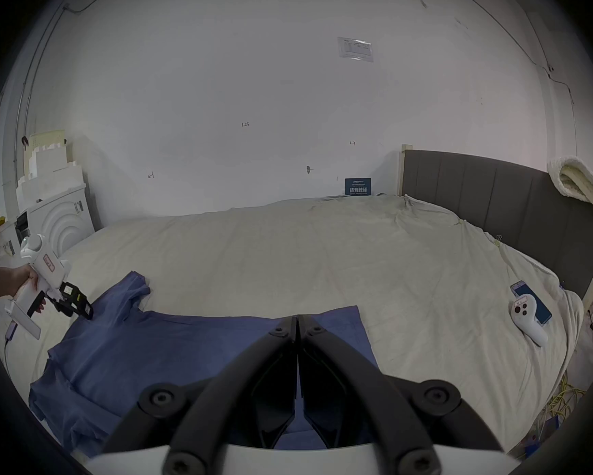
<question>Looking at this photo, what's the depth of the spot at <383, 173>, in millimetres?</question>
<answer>I'd estimate 1113 mm.</answer>
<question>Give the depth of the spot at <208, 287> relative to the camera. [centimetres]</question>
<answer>Roughly 40.6 cm from the viewpoint.</answer>
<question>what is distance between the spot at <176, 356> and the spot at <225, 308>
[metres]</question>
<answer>Just about 0.135 m.</answer>
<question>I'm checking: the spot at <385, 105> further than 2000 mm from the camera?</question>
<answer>no</answer>
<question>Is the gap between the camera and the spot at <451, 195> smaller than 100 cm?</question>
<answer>yes</answer>
